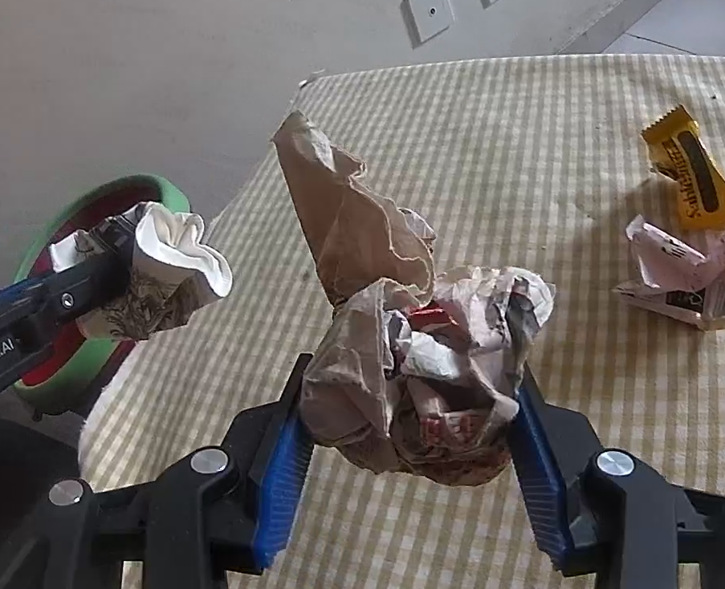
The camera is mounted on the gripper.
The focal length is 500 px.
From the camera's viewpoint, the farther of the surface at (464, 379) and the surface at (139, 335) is the surface at (139, 335).
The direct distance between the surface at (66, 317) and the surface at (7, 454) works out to 0.215 m.
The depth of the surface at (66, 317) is 0.156 m.
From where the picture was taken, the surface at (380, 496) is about 0.218 m away.
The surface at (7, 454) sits 0.270 m from the camera.
